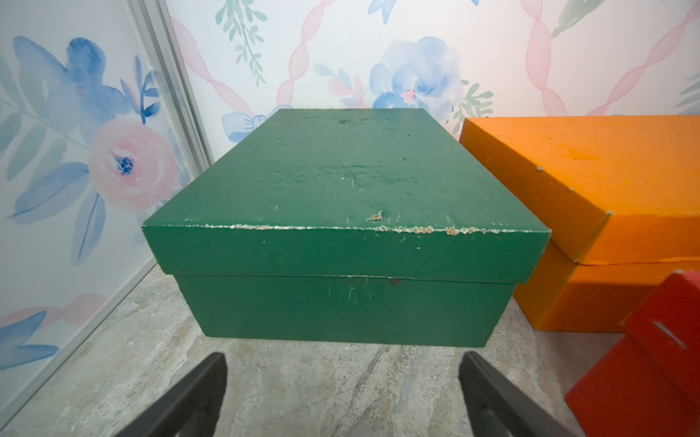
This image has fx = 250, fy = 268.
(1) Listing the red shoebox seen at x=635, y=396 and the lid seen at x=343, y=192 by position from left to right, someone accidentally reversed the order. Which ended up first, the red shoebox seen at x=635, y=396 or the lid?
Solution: the red shoebox
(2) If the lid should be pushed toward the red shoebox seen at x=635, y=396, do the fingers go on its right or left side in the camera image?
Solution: left
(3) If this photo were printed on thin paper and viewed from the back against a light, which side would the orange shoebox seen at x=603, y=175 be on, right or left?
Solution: left
